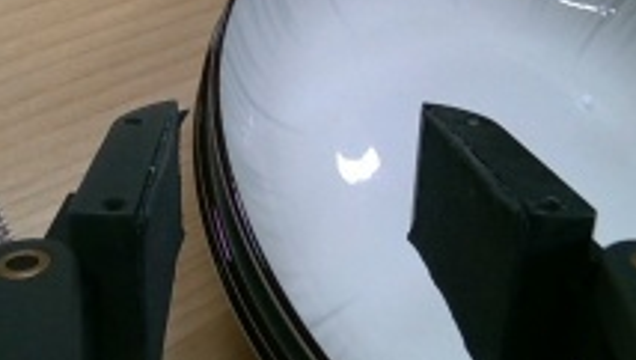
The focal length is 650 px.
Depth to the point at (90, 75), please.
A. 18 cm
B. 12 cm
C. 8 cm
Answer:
A.
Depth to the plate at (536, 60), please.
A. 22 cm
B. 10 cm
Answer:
A.
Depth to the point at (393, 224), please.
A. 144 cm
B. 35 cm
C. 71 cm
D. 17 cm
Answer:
D.
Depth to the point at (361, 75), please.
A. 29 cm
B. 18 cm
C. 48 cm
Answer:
B.
